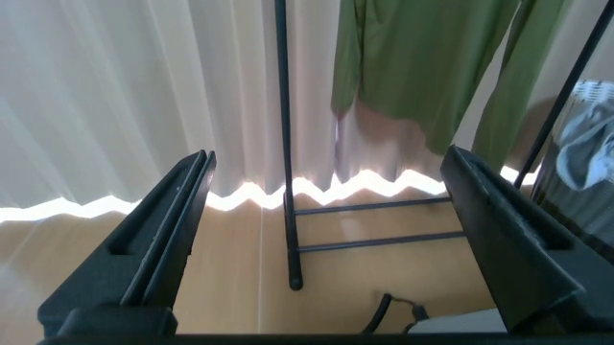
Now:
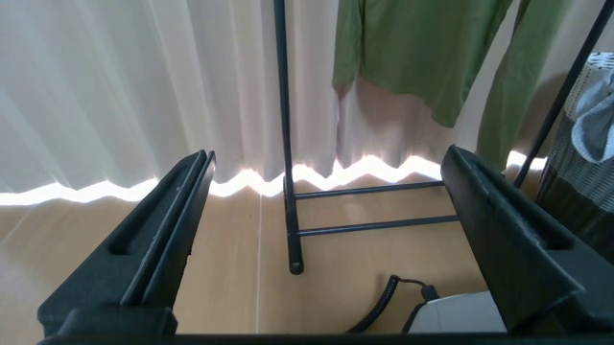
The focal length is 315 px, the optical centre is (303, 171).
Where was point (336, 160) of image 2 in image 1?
[334, 174]
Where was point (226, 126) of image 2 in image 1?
[228, 145]
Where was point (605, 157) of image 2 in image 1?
[586, 186]
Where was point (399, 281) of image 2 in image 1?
[392, 300]
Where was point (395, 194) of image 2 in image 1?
[391, 210]
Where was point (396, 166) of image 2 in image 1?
[392, 180]
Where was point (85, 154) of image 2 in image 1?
[91, 171]
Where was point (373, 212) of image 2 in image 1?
[370, 228]
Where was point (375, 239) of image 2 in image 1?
[372, 255]
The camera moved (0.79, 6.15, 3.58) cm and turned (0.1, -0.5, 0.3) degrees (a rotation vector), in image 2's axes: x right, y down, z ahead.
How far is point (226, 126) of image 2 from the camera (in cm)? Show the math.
In image 1: (228, 145)
Lens distortion: small
With the camera's turn undone = (228, 145) rotated by (-0.1, 0.5, -0.3) degrees = (231, 146)
Shift in y = 146 - 126 = 20 px
Pixels from centre = 146 - 171 = -25 px
Depth = (focal length × move down - pixels from centre × move ahead) / shift = (315 × 6.15 - (-25) × 3.58) / 20 = (1937.25 - (-89.5)) / 20 = 2026.75 / 20 = 101.3 cm
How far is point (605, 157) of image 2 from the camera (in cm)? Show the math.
In image 1: (586, 186)
Lens distortion: small
With the camera's turn undone = (586, 186) rotated by (-0.1, 0.5, -0.3) degrees = (591, 185)
Shift in y = 185 - 157 = 28 px
Pixels from centre = 185 - 171 = 14 px
Depth = (focal length × move down - pixels from centre × move ahead) / shift = (315 × 6.15 - 14 × 3.58) / 28 = (1937.25 - 50.12) / 28 = 1887.13 / 28 = 67.4 cm
